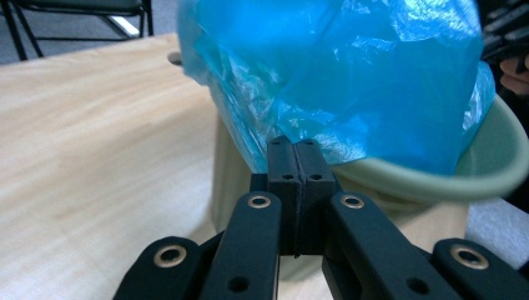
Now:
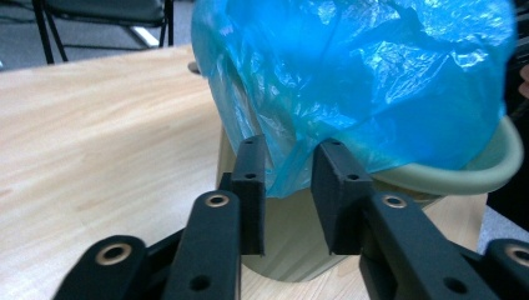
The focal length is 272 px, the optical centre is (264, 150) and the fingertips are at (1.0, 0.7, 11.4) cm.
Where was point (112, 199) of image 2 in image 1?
[94, 204]
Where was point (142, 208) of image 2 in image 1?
[127, 211]
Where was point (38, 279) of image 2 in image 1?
[16, 295]
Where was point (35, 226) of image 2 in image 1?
[11, 239]
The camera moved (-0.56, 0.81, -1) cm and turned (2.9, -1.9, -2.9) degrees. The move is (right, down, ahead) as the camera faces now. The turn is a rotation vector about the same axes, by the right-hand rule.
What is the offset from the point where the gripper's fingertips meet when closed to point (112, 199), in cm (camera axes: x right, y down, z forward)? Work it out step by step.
Match in image 1: (94, 204)
Lens distortion: small, but there's too little parallax to triangulate reliably
Depth ≈ 27.9 cm
Right of the camera = (x - centre x) * depth / focal length = (112 - 264) * 27.9 / 272 = -15.6 cm
Down from the camera = (y - centre y) * depth / focal length = (199 - 150) * 27.9 / 272 = 5.0 cm
Offset = (right, down, depth) - fingertips = (-15.6, 5.0, 27.9) - (1.0, 0.7, 11.4) = (-16.6, 4.3, 16.5) cm
If I closed now, would that point be between the fingertips? no
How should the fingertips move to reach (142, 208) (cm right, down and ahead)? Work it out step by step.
Match in image 1: (127, 211)
Lens distortion: small
Without the rotation = (127, 211) rotated by (-2.9, 1.9, 2.9) degrees = (133, 218)
Shift in y = 218 - 208 = 10 px
Pixels from centre = 218 - 150 = 68 px
Depth = (focal length * move down - pixels from centre * move ahead) / shift = (272 * 0.81 - 68 * (-1)) / 10 = (220.32 - (-68)) / 10 = 288.32 / 10 = 28.8 cm
Right of the camera = (x - centre x) * depth / focal length = (142 - 264) * 28.8 / 272 = -12.9 cm
Down from the camera = (y - centre y) * depth / focal length = (208 - 150) * 28.8 / 272 = 6.1 cm
Offset = (right, down, depth) - fingertips = (-12.9, 6.1, 28.8) - (1.0, 0.7, 11.4) = (-13.9, 5.4, 17.4) cm
If I closed now, would that point be between the fingertips? no
